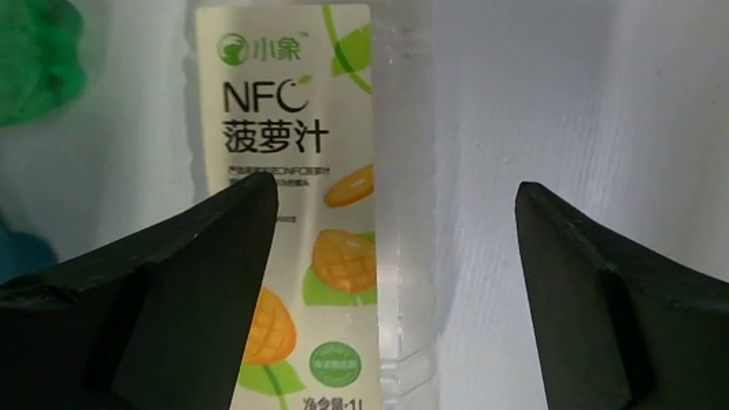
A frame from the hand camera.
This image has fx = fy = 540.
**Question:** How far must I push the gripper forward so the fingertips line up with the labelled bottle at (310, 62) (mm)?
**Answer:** approximately 29 millimeters

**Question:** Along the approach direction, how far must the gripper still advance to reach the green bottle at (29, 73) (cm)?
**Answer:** approximately 6 centimeters

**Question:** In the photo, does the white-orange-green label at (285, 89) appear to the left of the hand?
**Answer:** yes

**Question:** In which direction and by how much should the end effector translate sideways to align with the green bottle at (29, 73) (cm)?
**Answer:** left 13 centimeters

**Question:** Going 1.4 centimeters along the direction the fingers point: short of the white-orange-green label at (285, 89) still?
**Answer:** yes

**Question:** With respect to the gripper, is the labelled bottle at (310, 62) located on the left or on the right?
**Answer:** left

